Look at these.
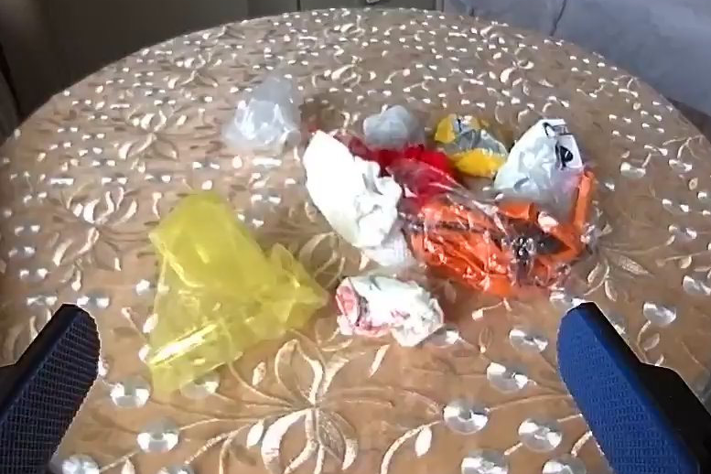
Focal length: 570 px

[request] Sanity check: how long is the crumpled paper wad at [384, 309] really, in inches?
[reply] Roughly 2.6 in.
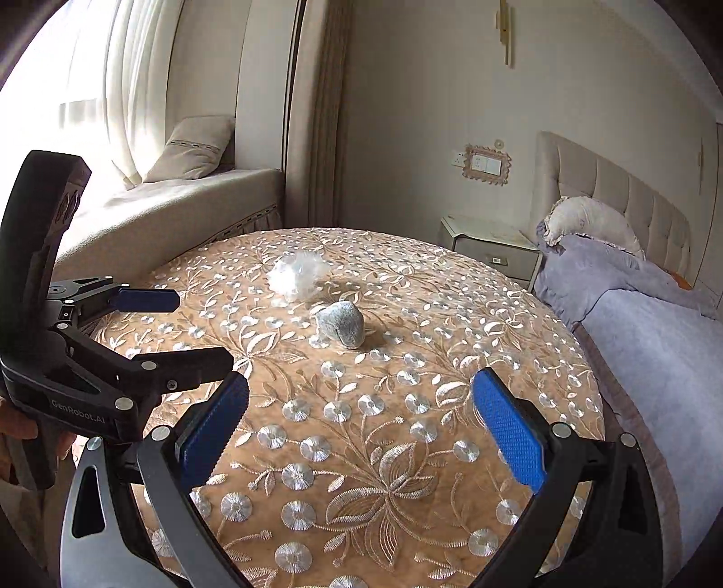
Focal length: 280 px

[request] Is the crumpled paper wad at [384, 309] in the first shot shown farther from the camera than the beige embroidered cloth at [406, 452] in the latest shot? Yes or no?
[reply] Yes.
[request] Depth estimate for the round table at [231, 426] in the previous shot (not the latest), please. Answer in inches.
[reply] Roughly 11.5 in.
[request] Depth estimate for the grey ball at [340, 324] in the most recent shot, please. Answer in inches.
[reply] Roughly 11.5 in.
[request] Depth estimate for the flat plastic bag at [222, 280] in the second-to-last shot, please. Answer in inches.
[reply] Roughly 12.3 in.
